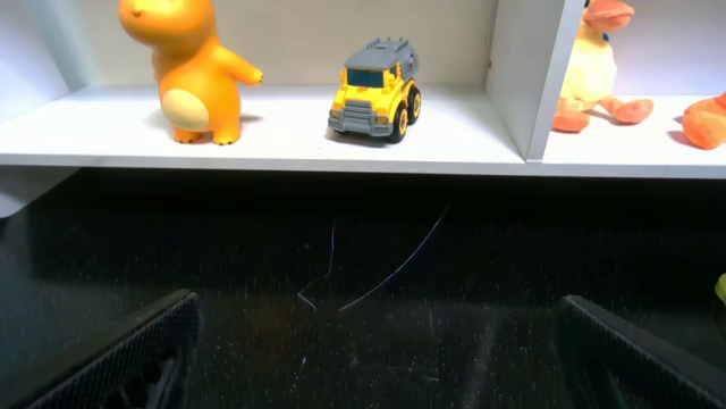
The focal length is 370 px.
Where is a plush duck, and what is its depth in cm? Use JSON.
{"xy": [591, 74], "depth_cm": 31.8}
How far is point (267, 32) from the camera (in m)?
0.44
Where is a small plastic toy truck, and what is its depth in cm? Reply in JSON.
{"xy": [377, 106], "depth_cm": 28.9}
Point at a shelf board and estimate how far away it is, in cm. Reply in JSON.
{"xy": [99, 128], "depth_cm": 37.2}
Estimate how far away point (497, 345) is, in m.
0.26
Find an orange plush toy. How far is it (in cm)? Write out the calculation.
Location: (705, 117)
Edge pixels: (704, 101), (704, 148)
Size in pixels = 148 - 101 = 47 px
True size ~ 3.6 cm
Depth = focal length * true size / size in pixels = 370 * 3.6 / 47 = 28.3 cm
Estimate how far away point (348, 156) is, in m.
0.30
